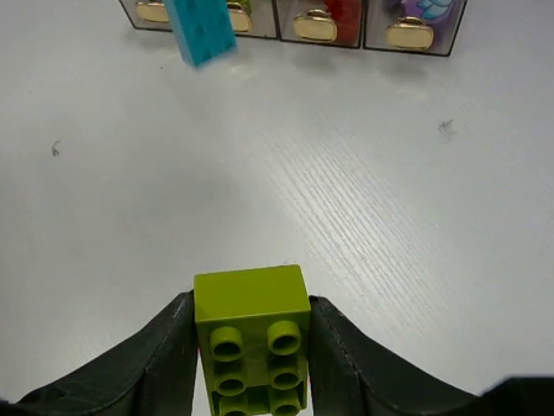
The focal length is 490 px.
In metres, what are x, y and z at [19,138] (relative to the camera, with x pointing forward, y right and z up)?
(0.468, -0.254, 0.068)

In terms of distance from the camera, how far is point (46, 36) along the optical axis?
20.54 inches

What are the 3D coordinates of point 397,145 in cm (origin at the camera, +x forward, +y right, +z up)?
(41.8, 10.1, 5.2)

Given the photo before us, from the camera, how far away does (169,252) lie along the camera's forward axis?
1.311ft

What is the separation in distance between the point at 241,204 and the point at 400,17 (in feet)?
0.673

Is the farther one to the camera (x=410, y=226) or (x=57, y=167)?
(x=57, y=167)

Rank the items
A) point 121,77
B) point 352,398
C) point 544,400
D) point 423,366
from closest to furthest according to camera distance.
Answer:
point 544,400
point 352,398
point 423,366
point 121,77

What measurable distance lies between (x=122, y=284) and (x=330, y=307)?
0.987ft

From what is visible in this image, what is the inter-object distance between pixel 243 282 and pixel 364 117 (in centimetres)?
32.2

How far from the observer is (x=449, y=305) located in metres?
0.357

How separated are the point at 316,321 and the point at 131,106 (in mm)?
396

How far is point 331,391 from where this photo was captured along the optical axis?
100mm

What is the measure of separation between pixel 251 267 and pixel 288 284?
25.1 centimetres

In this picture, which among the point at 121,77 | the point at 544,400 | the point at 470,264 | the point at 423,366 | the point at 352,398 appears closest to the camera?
the point at 544,400

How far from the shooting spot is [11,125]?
477mm

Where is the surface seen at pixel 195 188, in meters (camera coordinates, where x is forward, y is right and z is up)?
(0.422, -0.071, 0.017)

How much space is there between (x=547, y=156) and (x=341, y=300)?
0.664 feet

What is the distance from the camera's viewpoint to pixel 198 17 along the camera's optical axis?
293 millimetres

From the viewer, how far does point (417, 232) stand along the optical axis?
0.384m

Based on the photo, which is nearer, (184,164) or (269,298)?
(269,298)

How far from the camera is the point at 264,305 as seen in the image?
131 mm

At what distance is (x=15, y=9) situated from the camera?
1.793 ft
